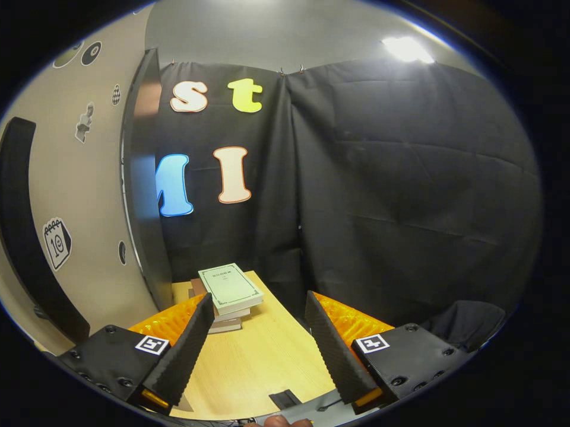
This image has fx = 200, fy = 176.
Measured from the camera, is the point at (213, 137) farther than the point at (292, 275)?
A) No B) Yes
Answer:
A
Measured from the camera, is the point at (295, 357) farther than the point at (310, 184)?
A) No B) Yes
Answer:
A
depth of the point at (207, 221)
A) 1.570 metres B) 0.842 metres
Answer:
B
